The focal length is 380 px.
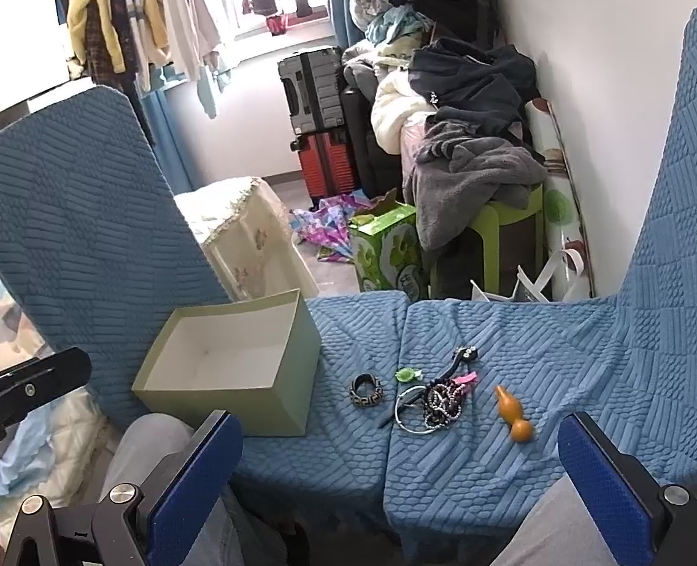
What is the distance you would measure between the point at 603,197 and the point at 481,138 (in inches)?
12.90

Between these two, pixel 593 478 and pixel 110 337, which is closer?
pixel 593 478

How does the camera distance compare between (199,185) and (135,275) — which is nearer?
(135,275)

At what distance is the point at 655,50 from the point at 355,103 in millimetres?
1299

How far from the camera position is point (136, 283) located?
527 millimetres

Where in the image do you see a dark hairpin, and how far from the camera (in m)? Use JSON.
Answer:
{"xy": [437, 401], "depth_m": 0.447}

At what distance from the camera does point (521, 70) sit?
37.88 inches

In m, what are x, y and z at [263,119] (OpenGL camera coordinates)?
(-0.585, 1.078, -2.298)

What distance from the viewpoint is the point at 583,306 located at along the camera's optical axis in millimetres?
535

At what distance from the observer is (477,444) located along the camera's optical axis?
1.309ft

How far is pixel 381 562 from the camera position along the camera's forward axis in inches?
25.25

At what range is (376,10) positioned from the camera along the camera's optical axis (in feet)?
3.536

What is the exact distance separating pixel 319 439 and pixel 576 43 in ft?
3.270

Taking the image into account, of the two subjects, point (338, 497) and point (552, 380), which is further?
point (552, 380)

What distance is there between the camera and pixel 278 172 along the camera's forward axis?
2546 millimetres

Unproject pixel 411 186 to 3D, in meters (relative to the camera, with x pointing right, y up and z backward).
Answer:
(0.181, 0.288, -1.081)

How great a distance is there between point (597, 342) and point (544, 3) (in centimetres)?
97.5

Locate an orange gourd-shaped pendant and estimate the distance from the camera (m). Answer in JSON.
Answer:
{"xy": [512, 414], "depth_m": 0.401}

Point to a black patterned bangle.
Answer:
[367,389]

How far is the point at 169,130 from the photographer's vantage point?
2.226 m

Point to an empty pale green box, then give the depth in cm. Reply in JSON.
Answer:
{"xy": [232, 365], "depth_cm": 61.2}
